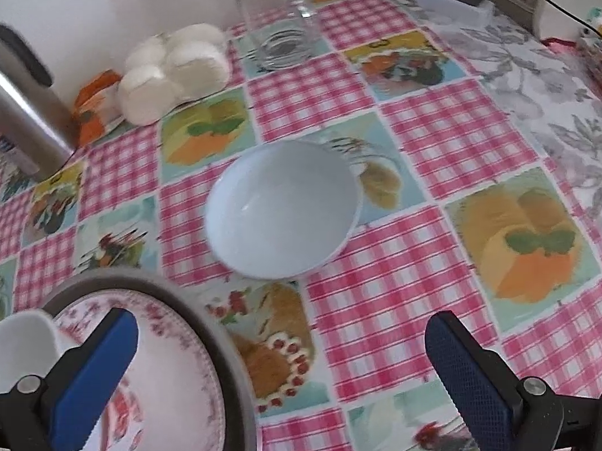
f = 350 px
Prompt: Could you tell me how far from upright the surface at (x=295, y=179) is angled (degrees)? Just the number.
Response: 56

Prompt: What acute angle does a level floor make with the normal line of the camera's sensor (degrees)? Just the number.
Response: 60

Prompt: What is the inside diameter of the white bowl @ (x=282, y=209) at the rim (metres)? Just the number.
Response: 0.103

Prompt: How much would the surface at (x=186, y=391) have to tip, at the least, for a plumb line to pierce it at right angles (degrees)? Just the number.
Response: 11

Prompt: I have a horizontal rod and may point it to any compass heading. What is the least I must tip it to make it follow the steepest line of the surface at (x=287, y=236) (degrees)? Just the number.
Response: 3

